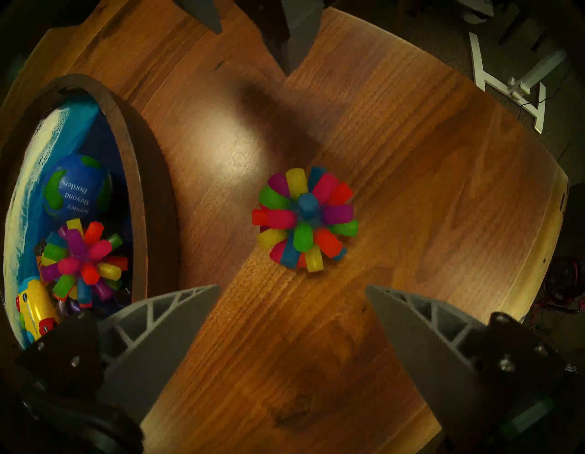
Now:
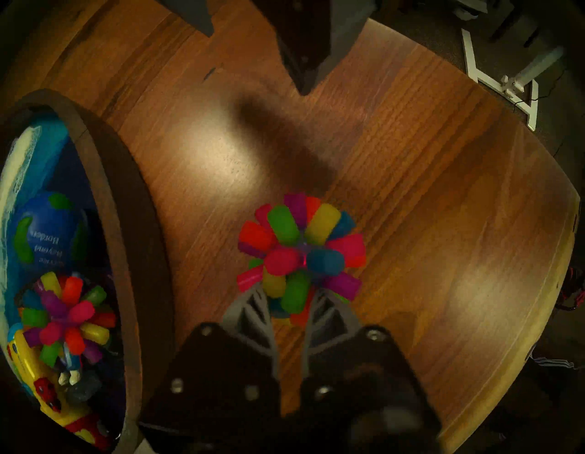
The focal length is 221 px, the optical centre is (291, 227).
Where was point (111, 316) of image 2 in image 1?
[124, 260]
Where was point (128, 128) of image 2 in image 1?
[149, 109]
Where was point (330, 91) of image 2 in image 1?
[320, 77]
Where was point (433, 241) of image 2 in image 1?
[407, 204]
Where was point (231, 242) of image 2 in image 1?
[231, 202]
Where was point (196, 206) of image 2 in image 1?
[204, 172]
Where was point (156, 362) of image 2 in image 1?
hidden
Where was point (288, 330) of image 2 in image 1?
[279, 275]
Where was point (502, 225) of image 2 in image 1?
[477, 193]
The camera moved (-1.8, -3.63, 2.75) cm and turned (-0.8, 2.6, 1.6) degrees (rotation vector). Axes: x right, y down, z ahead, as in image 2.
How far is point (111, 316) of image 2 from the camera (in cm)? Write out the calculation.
In image 1: (124, 260)
Lens distortion: too large to triangulate
Depth by eye ≈ 14.4 cm
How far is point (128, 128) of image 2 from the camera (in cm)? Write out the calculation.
In image 1: (149, 109)
Lens distortion: too large to triangulate
Depth by eye ≈ 17.9 cm
